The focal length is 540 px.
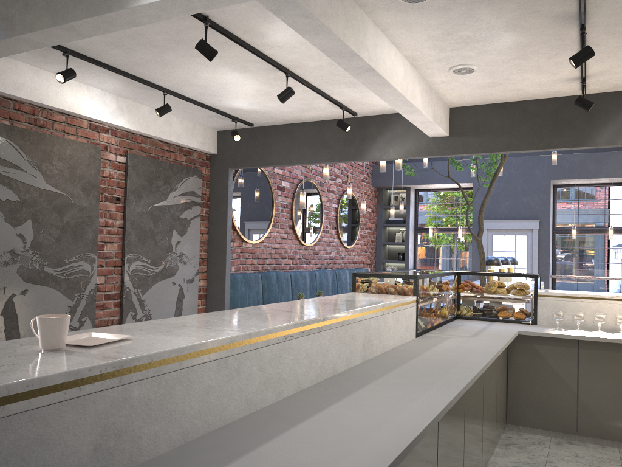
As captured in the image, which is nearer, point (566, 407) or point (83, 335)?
point (83, 335)

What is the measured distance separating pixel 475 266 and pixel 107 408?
418 inches

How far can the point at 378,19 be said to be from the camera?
3.58 meters

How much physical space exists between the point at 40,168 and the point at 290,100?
8.00 feet

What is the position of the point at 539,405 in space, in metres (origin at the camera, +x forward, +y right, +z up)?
(4.40, 1.87, -1.36)

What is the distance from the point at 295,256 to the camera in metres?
9.13

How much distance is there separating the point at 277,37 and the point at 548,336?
3.13m

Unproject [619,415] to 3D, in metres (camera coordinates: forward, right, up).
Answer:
(4.14, 2.38, -1.36)

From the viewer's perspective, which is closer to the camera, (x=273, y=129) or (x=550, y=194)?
(x=273, y=129)

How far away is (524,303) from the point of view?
16.0 ft

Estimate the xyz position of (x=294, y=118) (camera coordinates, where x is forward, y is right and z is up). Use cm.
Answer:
(625, -19, 140)

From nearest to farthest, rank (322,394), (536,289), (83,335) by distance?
(83,335) < (322,394) < (536,289)

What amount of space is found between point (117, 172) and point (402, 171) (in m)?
6.55

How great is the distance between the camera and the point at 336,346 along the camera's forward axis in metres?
2.65

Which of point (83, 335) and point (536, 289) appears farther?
point (536, 289)

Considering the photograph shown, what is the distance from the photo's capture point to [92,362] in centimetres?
138

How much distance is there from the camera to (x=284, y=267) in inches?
346

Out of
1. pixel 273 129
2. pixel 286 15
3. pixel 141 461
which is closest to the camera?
pixel 141 461

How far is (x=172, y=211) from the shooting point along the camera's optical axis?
634cm

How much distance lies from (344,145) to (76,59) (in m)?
2.91

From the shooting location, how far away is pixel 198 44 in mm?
3562

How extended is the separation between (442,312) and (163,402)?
3418 millimetres

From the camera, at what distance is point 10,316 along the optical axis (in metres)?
4.57
